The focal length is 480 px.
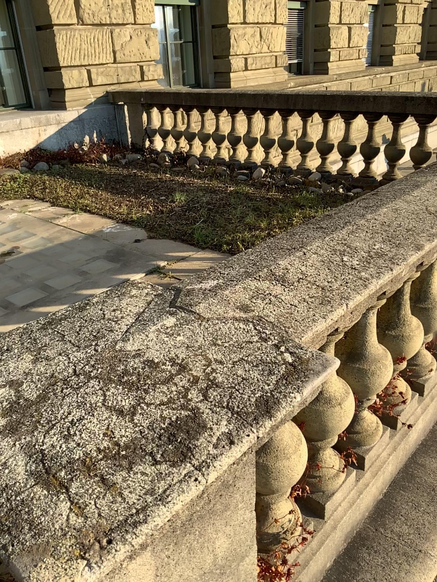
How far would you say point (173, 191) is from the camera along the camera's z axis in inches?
185

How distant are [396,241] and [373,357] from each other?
0.55 m

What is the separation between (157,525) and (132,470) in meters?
0.08

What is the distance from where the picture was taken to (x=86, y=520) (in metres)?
0.52

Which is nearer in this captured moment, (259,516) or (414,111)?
(259,516)

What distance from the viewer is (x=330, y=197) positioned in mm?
4352

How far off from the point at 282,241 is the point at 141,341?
0.51m

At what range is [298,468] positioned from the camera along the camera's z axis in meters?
1.34

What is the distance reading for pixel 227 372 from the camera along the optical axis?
2.43 ft

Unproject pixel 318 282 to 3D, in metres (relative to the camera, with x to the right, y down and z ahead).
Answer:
(0.21, -0.01, 1.02)

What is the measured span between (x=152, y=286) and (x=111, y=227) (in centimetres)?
302

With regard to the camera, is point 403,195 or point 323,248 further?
point 403,195

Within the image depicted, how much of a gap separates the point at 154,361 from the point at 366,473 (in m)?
1.24

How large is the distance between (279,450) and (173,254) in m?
2.08

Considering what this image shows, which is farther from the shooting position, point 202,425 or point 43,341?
point 43,341

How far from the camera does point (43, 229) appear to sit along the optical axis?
390cm

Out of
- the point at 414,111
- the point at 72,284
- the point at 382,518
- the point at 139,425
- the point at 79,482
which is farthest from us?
the point at 414,111

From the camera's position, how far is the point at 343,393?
150cm

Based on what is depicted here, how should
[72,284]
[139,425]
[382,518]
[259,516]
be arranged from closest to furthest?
[139,425] → [259,516] → [382,518] → [72,284]

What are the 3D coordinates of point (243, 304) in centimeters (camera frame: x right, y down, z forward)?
(5, 4, 93)

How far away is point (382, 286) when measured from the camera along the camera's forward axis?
43.5 inches

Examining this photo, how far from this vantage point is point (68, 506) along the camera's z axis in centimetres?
53

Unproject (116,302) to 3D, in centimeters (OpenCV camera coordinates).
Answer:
(-20, 4, 96)
